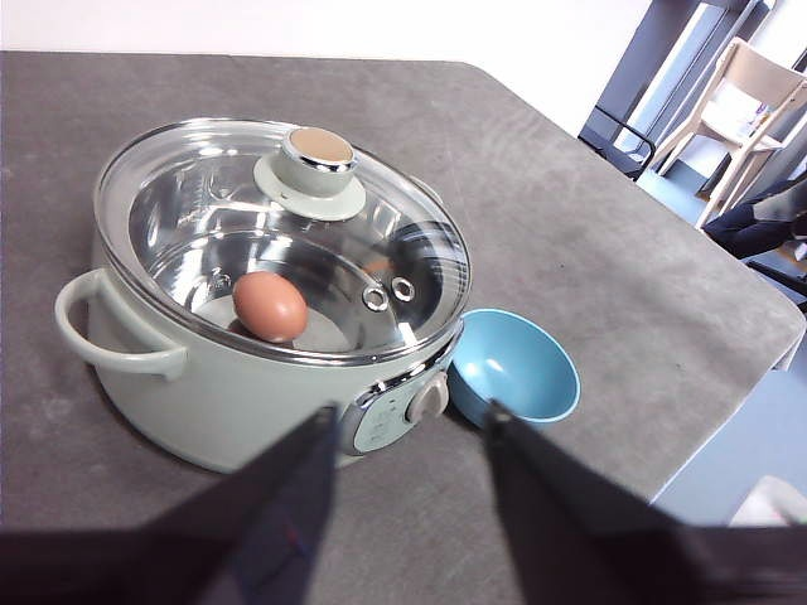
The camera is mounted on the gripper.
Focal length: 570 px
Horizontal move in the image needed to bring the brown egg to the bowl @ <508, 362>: right.
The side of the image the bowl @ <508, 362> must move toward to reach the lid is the left.
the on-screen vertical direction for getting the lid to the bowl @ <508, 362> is down
